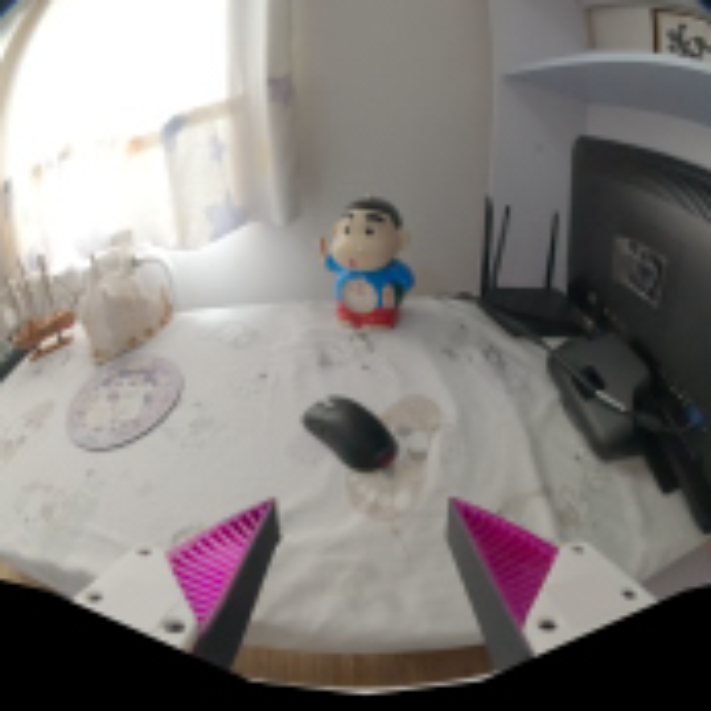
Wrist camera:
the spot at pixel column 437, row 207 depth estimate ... 33 inches.
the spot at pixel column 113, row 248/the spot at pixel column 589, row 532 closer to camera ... The spot at pixel column 589, row 532.
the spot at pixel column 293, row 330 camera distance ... 25 inches.
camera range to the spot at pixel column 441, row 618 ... 10 inches.
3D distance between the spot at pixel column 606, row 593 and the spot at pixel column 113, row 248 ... 45 inches.
